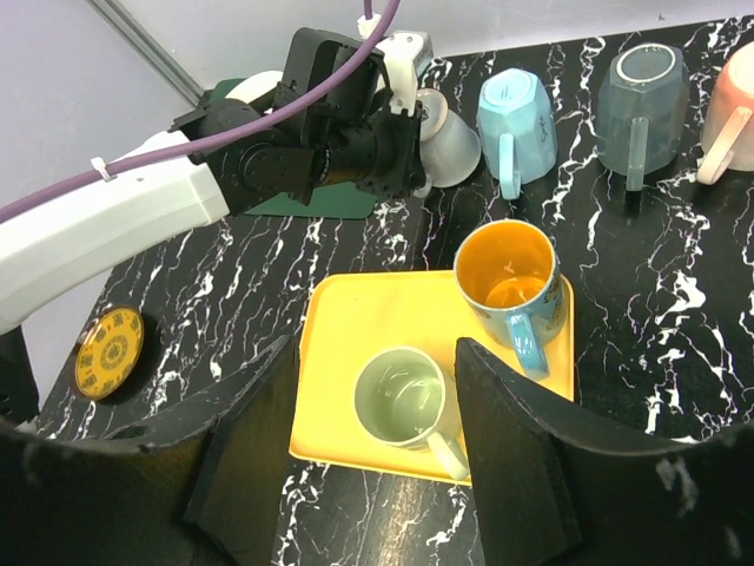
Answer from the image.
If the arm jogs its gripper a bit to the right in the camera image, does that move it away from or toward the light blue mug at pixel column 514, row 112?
toward
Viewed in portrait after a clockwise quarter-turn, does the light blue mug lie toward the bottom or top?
bottom
